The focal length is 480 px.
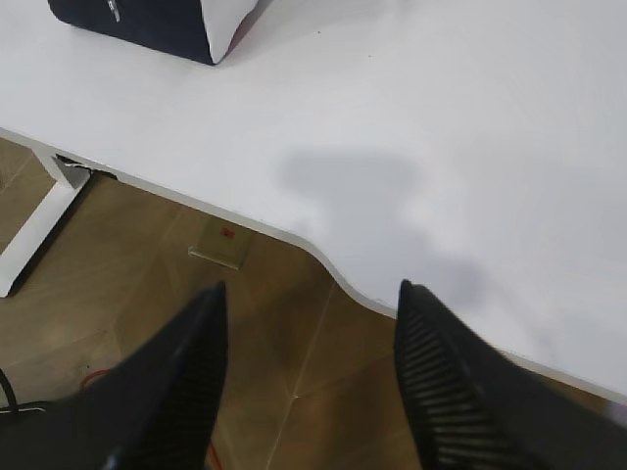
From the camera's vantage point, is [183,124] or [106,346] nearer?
[183,124]

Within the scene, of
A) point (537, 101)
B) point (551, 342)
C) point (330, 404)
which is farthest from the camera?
point (330, 404)

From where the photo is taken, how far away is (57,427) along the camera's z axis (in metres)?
0.065

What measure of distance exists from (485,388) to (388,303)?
24.1cm

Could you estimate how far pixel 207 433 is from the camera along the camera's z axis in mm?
102

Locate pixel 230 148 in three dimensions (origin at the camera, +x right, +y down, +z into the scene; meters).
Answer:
(-0.063, -0.051, 0.356)

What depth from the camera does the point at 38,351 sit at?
1.034 meters

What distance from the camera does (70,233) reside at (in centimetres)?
116.5

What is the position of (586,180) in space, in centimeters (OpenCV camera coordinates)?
(20.5, -2.8, 36.7)

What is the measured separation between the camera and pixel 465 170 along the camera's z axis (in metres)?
0.363

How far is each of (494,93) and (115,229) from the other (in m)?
1.008

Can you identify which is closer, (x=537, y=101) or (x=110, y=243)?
(x=537, y=101)

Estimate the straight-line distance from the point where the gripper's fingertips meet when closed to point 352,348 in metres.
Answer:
1.022

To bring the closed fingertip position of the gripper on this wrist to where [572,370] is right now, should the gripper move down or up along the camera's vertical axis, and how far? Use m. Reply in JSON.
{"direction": "down", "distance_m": 0.070}

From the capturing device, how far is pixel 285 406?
1.036 m

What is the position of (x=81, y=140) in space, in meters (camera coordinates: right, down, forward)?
(-0.169, -0.055, 0.349)

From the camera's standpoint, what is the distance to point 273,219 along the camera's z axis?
33.3cm

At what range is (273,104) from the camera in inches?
14.88

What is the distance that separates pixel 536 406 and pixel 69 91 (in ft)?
1.278

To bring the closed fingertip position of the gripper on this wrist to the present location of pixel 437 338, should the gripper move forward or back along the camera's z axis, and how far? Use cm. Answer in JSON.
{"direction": "back", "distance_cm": 3.0}

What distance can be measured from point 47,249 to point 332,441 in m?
0.786

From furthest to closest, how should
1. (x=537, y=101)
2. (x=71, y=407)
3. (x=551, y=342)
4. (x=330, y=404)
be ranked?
1. (x=330, y=404)
2. (x=537, y=101)
3. (x=551, y=342)
4. (x=71, y=407)

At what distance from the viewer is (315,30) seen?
417 mm

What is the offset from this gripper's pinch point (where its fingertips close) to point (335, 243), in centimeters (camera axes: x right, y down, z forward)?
(1.5, -0.8, 20.8)

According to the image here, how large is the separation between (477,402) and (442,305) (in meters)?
0.035

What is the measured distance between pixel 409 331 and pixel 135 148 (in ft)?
0.967

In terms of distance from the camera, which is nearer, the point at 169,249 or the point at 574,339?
the point at 574,339
